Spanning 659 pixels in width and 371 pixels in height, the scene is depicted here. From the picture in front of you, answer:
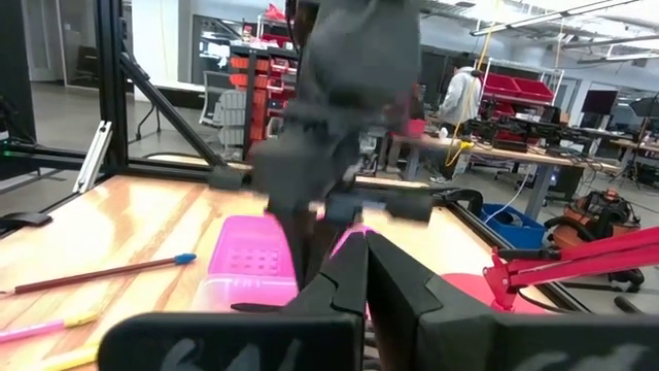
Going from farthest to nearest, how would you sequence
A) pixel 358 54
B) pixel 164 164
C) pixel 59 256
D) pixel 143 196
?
1. pixel 164 164
2. pixel 143 196
3. pixel 59 256
4. pixel 358 54

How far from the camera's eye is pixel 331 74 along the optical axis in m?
0.185

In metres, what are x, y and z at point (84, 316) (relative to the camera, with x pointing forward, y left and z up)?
(0.313, 0.234, -0.123)

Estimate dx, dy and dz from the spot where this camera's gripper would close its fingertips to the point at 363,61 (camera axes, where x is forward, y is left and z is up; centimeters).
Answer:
(7.5, -0.8, 8.8)

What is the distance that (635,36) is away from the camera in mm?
4101

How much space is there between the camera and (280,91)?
7.234 feet

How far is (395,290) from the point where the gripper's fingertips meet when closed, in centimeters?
3.9

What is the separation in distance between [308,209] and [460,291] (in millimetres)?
160

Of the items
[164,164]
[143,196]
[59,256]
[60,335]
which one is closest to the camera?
[60,335]

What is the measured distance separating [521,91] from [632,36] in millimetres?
2021

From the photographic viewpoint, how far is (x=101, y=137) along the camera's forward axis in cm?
62.0

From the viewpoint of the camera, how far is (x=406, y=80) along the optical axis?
18.9 centimetres

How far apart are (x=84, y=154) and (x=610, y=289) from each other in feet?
9.585

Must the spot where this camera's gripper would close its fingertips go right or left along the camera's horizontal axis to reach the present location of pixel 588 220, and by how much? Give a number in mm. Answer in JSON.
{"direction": "right", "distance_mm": 1611}

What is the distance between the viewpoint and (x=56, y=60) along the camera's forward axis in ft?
12.984

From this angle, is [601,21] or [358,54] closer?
[358,54]

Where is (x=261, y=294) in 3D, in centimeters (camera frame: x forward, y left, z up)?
(34.5, 7.3, -11.1)

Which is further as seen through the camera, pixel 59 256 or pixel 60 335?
pixel 59 256

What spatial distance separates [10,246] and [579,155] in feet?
11.713

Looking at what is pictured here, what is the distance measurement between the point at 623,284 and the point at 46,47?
6.048 metres

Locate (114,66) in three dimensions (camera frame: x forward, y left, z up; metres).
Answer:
(0.615, 0.404, 0.225)

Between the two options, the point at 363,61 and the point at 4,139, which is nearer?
the point at 363,61

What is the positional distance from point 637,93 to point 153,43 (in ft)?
19.786

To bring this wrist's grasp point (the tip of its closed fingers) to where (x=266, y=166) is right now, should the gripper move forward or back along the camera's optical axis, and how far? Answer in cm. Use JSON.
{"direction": "forward", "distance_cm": 10.5}

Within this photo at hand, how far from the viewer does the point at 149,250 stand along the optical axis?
435 mm

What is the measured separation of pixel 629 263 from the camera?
0.225 m

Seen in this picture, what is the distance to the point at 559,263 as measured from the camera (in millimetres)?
277
